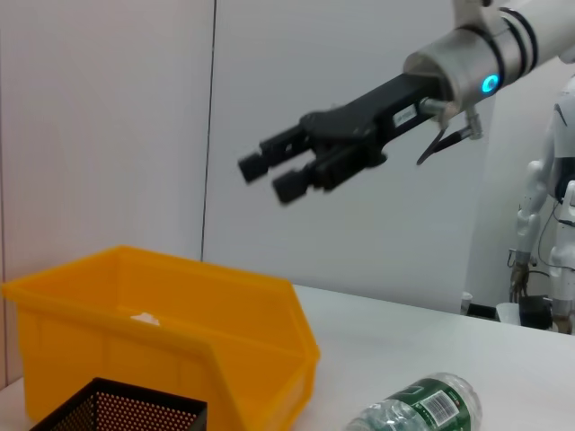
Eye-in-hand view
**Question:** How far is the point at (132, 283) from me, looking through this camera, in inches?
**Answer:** ~20.7 inches.

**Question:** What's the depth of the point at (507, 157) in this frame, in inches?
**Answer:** ~93.4 inches.

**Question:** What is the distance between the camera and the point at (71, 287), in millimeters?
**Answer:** ~472 millimeters.

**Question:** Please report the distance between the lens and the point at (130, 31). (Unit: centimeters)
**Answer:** ~59.7 centimeters.

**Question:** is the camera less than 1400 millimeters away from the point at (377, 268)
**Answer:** Yes.

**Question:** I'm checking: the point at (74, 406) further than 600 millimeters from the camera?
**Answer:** No.

